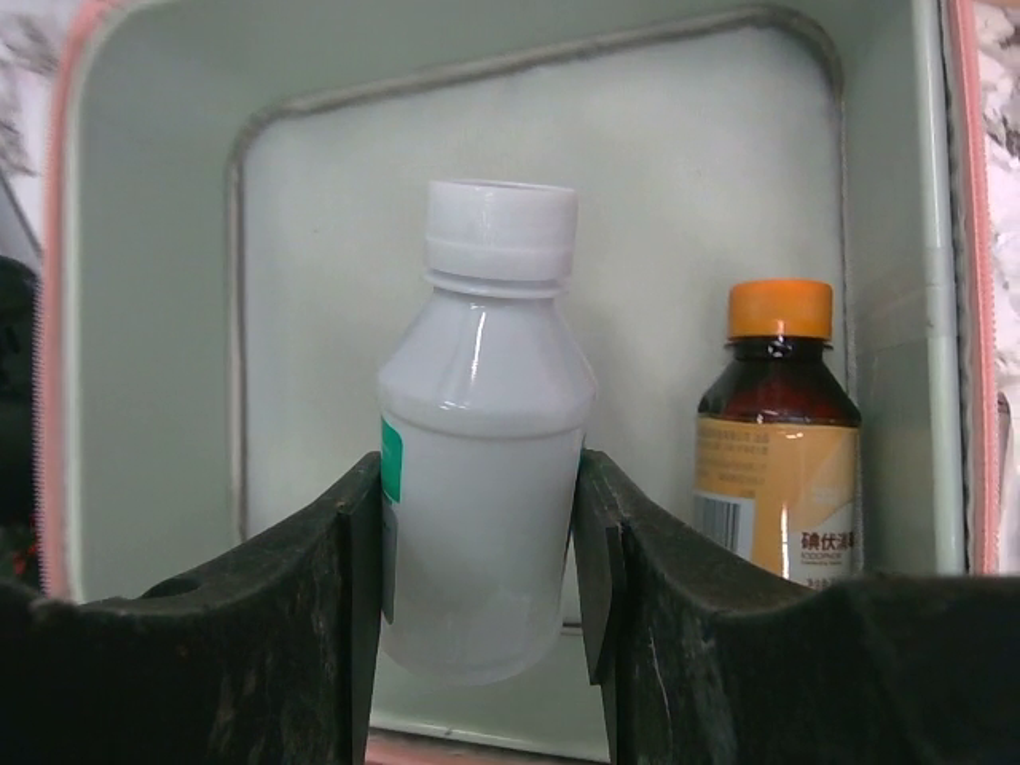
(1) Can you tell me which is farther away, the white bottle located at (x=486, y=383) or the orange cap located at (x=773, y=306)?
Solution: The orange cap
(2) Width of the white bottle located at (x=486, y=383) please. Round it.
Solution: About 4 cm
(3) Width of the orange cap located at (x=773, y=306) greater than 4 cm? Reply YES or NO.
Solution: NO
